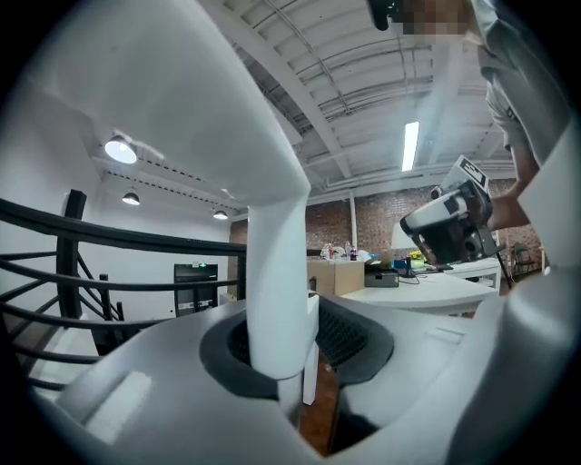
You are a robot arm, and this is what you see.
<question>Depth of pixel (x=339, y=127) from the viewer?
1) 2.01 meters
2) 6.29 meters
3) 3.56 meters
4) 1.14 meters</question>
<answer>1)</answer>
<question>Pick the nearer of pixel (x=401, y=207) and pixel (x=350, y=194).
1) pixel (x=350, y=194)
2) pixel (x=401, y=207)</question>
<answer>2)</answer>
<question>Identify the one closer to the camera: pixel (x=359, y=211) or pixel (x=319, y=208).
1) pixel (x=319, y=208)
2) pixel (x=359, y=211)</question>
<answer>2)</answer>
